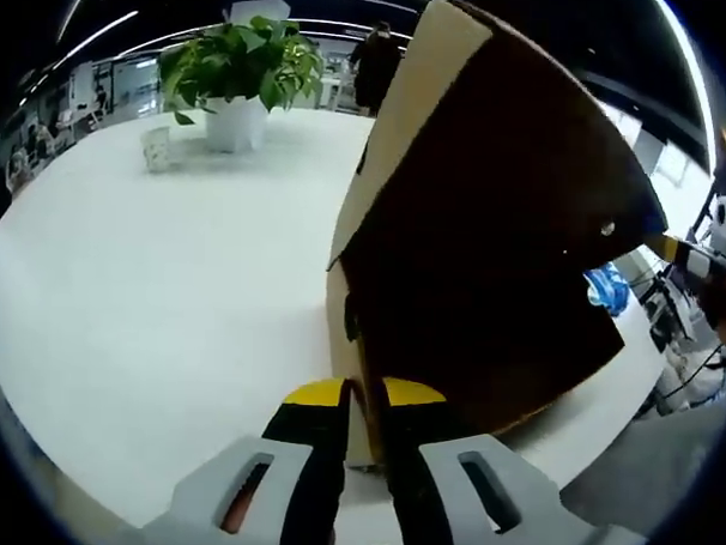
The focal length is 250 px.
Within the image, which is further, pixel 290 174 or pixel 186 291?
pixel 290 174

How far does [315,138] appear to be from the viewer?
1.910 feet

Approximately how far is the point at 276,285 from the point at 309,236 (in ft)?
0.29

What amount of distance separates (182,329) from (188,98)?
0.49 meters

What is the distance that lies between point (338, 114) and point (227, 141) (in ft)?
1.98

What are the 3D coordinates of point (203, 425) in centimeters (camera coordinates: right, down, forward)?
(-12.0, 11.6, 13.5)

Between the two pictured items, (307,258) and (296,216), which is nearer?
(307,258)

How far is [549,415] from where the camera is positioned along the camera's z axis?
186mm

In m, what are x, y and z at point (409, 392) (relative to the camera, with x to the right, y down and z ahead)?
(0.019, 0.049, 0.093)

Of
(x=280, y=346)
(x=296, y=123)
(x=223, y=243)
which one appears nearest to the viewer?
(x=280, y=346)

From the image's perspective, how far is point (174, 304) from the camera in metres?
0.20

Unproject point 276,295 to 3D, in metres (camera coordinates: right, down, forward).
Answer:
(-0.084, 0.022, 0.235)

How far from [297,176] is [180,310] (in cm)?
30.4

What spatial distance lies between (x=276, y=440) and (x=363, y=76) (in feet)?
9.61

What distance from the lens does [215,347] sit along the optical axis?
0.18m

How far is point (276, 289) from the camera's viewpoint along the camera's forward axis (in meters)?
0.24

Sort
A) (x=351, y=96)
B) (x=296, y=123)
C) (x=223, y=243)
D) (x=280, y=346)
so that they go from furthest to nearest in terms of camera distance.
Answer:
(x=351, y=96)
(x=296, y=123)
(x=223, y=243)
(x=280, y=346)

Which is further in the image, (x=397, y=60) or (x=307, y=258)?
(x=397, y=60)

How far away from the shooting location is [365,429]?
9.2 centimetres

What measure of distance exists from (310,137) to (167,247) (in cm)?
48.2

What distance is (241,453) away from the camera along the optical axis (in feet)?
0.17

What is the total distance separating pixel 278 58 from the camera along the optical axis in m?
0.34

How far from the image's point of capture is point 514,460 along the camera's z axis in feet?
0.15
